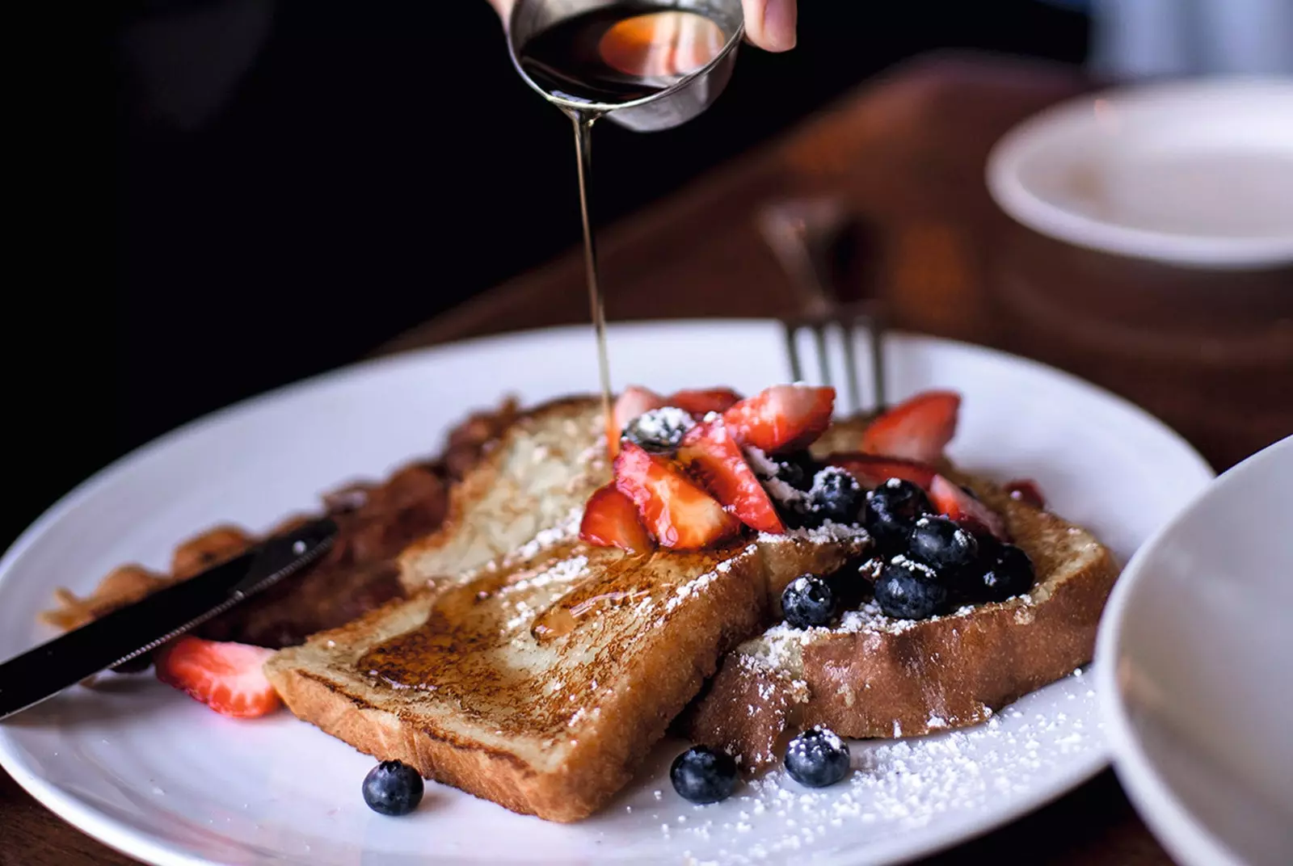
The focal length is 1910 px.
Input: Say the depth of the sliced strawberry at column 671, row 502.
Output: About 0.380 metres.
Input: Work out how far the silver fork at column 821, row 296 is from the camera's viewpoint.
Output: About 0.532 metres.
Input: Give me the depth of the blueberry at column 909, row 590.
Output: About 0.363 metres.
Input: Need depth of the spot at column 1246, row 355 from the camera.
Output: About 0.487 metres.
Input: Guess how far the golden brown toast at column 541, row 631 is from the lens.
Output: About 0.390 metres.
